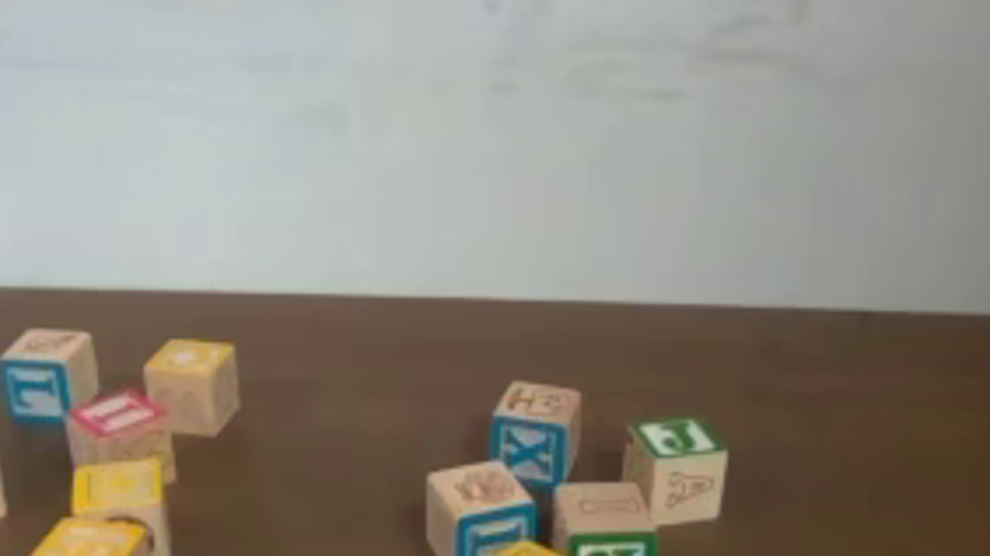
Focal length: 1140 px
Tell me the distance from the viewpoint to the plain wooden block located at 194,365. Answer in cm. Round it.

50 cm

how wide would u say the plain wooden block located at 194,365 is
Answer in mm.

40 mm

